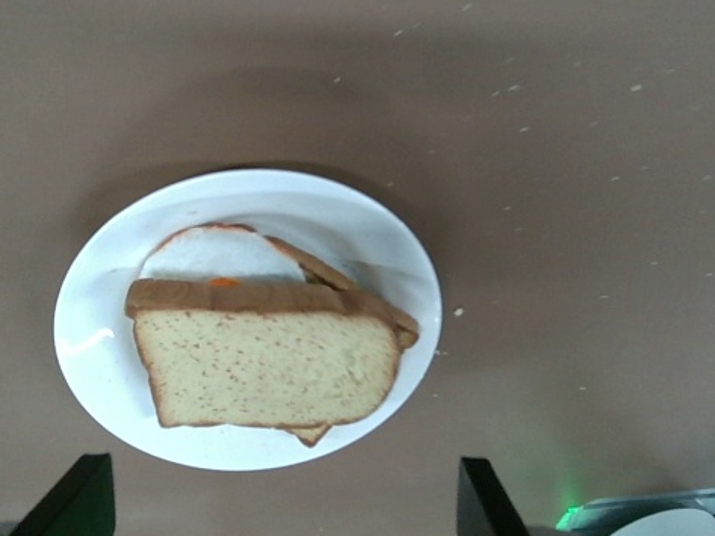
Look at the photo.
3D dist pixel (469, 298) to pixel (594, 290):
94mm
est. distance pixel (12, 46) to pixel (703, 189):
411mm
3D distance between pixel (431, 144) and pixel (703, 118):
171mm
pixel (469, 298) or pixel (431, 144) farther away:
pixel (469, 298)
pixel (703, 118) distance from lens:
361mm
